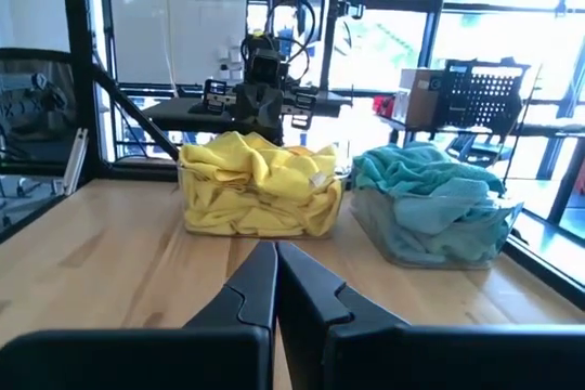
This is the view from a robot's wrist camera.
Q: Actual length of the yellow towel located at (261, 187), please.
(A) 11 cm (B) 5 cm (C) 24 cm
A: C
Q: How far into the scene is the teal-blue microfiber towel located at (410, 169), counting from the camera?
(A) 53 cm (B) 35 cm
A: A
Q: How far is the yellow towel located at (261, 187) from where the picture was taken?
(A) 12 cm (B) 24 cm (C) 48 cm
A: C
Q: distance the teal-blue microfiber towel located at (410, 169) and the yellow towel located at (261, 187)
(A) 23 cm (B) 11 cm (C) 51 cm
A: A
